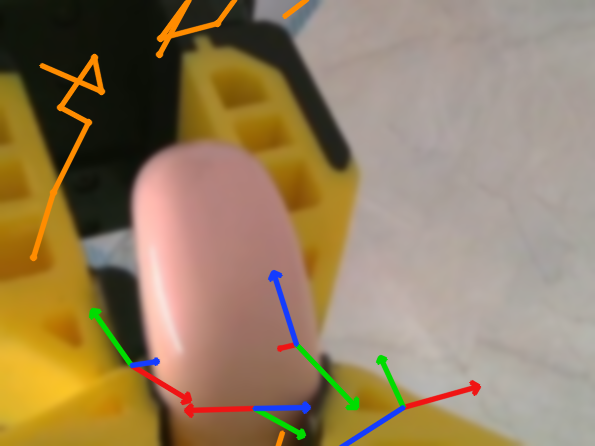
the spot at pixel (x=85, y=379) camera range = 9 cm.
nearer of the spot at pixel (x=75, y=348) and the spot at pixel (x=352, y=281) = The spot at pixel (x=75, y=348).
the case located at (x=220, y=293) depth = 8 cm.
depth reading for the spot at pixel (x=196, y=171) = 8 cm.
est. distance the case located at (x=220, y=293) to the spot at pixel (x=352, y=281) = 42 cm.
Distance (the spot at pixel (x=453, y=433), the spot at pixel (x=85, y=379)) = 5 cm.
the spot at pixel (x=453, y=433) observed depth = 7 cm.
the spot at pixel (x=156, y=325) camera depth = 8 cm.
